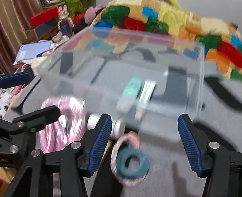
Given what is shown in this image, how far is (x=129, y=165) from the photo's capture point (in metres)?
0.178

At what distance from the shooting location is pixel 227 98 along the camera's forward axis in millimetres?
217

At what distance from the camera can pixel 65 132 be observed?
186mm

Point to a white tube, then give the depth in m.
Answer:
[147, 91], 0.239 m

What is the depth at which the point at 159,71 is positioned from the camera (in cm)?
28.7

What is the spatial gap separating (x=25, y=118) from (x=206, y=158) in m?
0.141

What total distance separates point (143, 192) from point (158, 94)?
165 millimetres

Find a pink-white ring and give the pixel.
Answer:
[116,150]

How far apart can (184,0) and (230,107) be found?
1.570 m

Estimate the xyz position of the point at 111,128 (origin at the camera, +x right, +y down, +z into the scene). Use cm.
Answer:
(-0.9, 2.5, 11.8)

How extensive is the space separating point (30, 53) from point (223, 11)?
188.5 centimetres

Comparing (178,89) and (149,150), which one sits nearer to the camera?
(149,150)

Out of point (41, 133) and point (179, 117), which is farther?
point (41, 133)

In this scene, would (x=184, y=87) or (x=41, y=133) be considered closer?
(x=41, y=133)

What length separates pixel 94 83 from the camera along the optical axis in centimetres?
28.5

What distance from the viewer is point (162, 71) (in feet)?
0.937

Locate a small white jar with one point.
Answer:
[95,121]

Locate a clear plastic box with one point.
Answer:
[197,76]

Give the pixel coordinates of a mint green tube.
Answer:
[131, 90]

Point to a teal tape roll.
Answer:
(132, 164)

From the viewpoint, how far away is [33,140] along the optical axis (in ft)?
0.703

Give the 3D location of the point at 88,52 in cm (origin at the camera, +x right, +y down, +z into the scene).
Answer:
(-8.0, -10.6, 32.5)

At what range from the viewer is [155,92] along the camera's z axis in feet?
0.827
